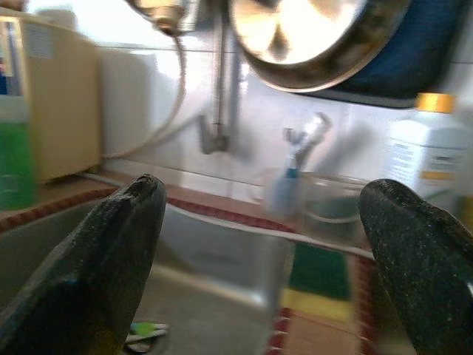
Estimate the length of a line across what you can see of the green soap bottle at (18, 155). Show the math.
Physical span: about 16.7 cm
Edges: (18, 96), (18, 208)
Apparent span = 208 - 96 = 112 px
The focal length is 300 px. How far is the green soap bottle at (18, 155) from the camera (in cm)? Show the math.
Distance = focal length * physical span / apparent span = 300 * 16.7 / 112 = 44.7 cm
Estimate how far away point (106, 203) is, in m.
0.07
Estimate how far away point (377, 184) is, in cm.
9.4
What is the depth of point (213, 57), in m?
0.53
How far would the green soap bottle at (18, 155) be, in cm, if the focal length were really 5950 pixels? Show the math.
Distance = focal length * physical span / apparent span = 5950 * 16.7 / 112 = 887.2 cm
